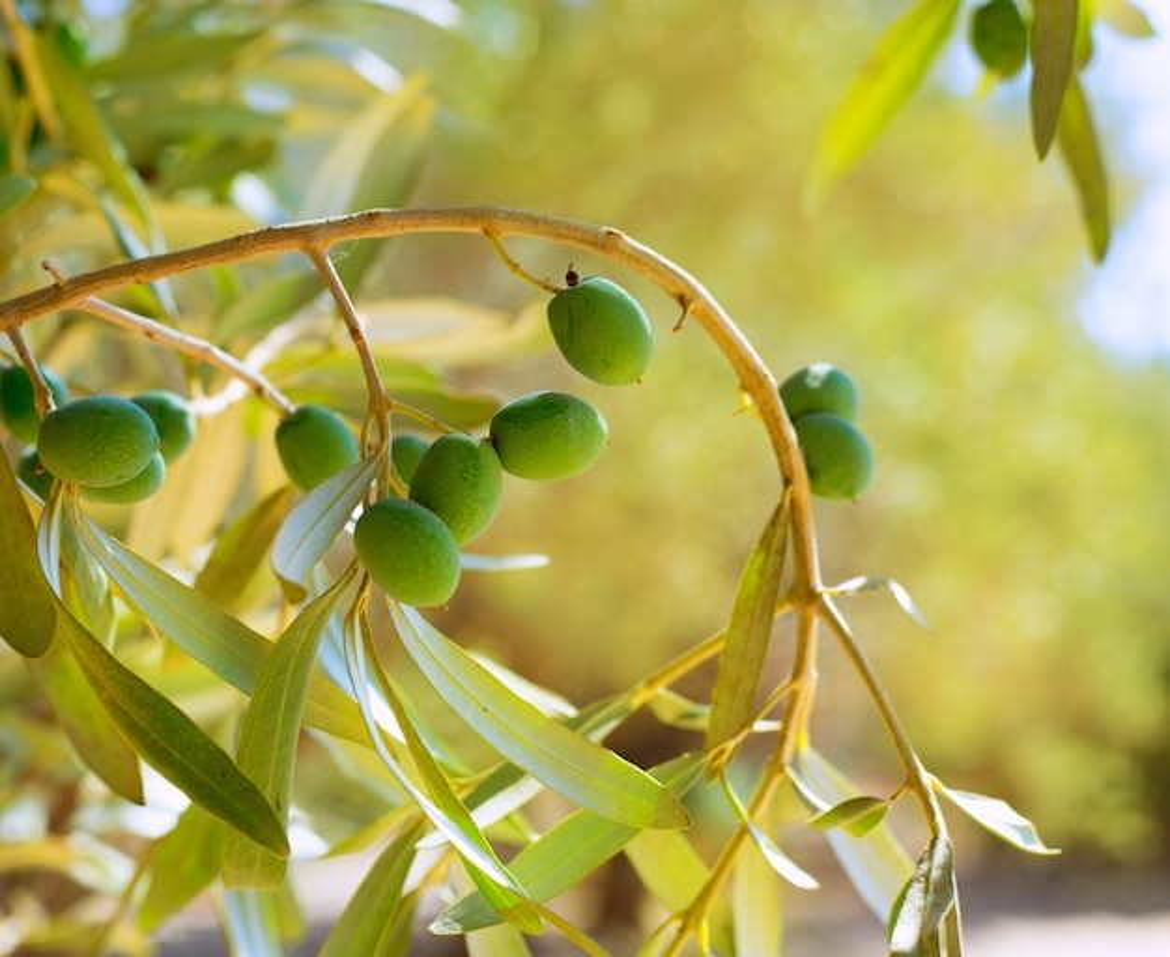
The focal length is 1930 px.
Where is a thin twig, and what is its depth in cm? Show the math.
Location: (187, 348)
Edges: (83, 299), (294, 406)
Size in pixels = √((294 - 83)² + (406 - 299)²) = 237 px
Real size ≈ 4.4 cm
Depth = focal length · real size / size in pixels = 1930 · 4.4 / 237 = 35.8 cm
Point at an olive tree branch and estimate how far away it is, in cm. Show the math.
Location: (886, 716)
Edges: (825, 595), (944, 832)
Size in pixels = √((944 - 825)² + (832 - 595)²) = 265 px
Real size ≈ 4.6 cm
Depth = focal length · real size / size in pixels = 1930 · 4.6 / 265 = 33.5 cm
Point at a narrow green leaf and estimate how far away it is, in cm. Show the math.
Location: (275, 737)
Edges: (242, 886), (342, 576)
Size in pixels = √((342 - 242)² + (886 - 576)²) = 326 px
Real size ≈ 5.3 cm
Depth = focal length · real size / size in pixels = 1930 · 5.3 / 326 = 31.4 cm
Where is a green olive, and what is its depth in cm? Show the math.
Location: (98, 442)
Edges: (38, 445), (157, 438)
Size in pixels = √((157 - 38)² + (445 - 438)²) = 119 px
Real size ≈ 2.0 cm
Depth = focal length · real size / size in pixels = 1930 · 2.0 / 119 = 32.4 cm
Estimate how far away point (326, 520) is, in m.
0.314
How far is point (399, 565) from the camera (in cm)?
30.7
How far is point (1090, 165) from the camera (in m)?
0.449
